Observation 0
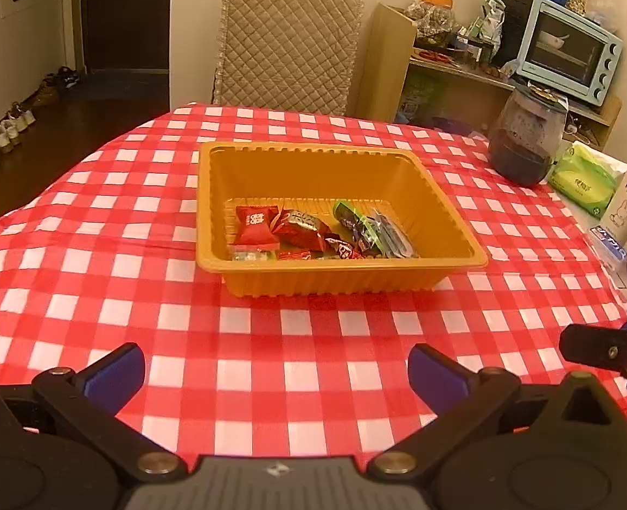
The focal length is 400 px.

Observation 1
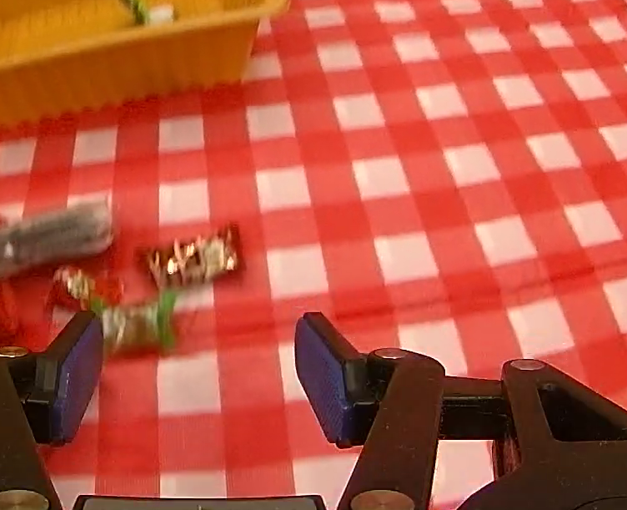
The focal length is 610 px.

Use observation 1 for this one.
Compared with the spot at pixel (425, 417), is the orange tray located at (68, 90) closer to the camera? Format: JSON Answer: {"estimate": false}
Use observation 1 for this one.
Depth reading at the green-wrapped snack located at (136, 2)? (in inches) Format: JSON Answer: {"estimate_in": 16.1}
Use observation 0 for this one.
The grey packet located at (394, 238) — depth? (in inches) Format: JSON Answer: {"estimate_in": 16.9}
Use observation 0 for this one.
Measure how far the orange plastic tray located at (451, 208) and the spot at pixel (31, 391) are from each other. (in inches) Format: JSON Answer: {"estimate_in": 16.9}
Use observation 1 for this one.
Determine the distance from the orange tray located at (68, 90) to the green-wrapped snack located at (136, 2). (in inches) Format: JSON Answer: {"estimate_in": 3.7}
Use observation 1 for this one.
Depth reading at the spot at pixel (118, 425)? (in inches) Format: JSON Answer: {"estimate_in": 10.3}
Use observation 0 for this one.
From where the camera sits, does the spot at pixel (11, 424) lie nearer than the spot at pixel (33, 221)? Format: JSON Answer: {"estimate": true}
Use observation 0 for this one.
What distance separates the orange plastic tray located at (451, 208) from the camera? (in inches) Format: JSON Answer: {"estimate_in": 17.1}
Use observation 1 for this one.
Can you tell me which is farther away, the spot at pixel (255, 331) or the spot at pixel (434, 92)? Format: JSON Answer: {"estimate": "spot at pixel (434, 92)"}
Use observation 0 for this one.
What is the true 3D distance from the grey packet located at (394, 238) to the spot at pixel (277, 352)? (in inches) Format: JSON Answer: {"estimate_in": 7.0}
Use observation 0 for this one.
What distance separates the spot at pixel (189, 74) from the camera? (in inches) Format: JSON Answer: {"estimate_in": 54.0}
